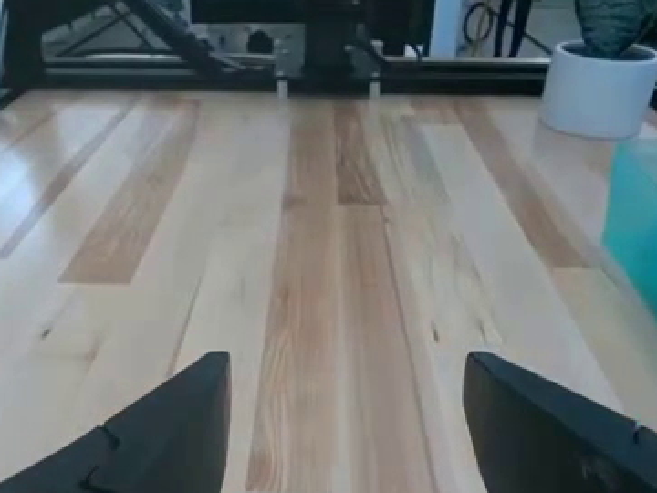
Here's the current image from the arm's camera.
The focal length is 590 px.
What distance is the spot at x=400, y=119 from the camera at? Report lengths in millimeters.
623 mm
What distance is the spot at x=406, y=338 from the camera at? Report lengths in millimeters.
321 mm
What distance is the spot at x=384, y=125 from the camera at? Report lengths in millimeters.
611 mm
What distance is the spot at x=300, y=420 from the camera at? Report lengths in millimeters.
269 mm
What distance is the spot at x=563, y=251 from the camera at? Report lengths in millimeters.
406 mm
What distance is the spot at x=449, y=251 from the camera at? Report lengths in millimeters.
402 mm
